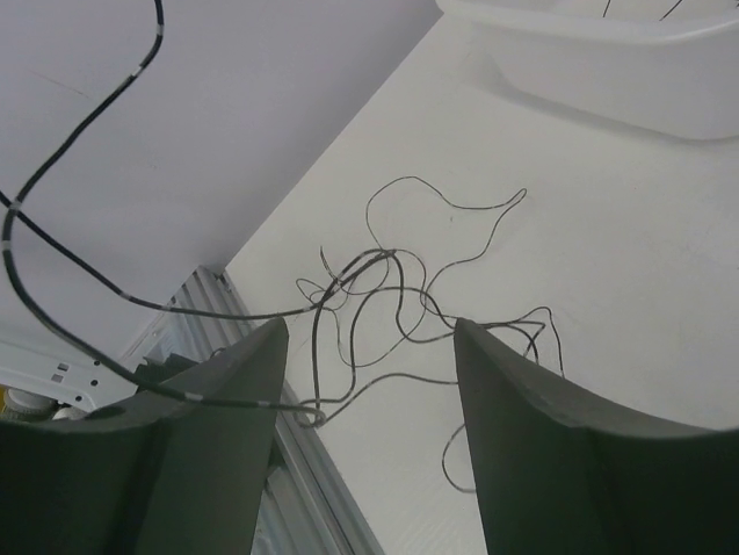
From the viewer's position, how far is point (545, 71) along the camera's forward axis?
1.416ft

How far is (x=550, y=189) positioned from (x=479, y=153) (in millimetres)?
108

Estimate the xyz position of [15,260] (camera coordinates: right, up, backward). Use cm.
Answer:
(-49.6, 2.4, -63.0)

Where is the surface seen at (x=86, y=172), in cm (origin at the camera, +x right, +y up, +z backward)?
(-38.9, 14.4, -62.0)

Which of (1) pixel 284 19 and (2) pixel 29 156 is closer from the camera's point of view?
(2) pixel 29 156

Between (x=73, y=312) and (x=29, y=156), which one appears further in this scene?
(x=73, y=312)

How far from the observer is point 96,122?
596mm

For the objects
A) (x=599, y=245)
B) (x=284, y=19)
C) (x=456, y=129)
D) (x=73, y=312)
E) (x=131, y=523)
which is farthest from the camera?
(x=73, y=312)

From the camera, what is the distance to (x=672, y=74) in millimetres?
324

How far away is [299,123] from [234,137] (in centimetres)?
10.8

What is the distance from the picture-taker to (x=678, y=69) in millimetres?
317

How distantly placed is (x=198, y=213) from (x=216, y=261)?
0.097m

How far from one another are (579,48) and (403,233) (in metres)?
0.259

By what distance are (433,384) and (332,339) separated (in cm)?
14.7

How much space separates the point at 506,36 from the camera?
41.5 cm

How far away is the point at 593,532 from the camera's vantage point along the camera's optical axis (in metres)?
0.063

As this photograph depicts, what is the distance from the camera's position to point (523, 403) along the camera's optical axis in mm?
84

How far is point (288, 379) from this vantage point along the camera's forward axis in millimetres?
542

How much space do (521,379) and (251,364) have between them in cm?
6.3

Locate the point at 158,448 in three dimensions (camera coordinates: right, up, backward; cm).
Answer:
(-3.0, -2.4, -6.4)

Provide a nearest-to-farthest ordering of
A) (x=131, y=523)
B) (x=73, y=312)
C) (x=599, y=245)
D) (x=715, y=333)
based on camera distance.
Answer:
(x=131, y=523), (x=715, y=333), (x=599, y=245), (x=73, y=312)

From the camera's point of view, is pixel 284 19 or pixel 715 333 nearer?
pixel 715 333

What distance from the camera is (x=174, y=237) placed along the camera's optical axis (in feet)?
2.395
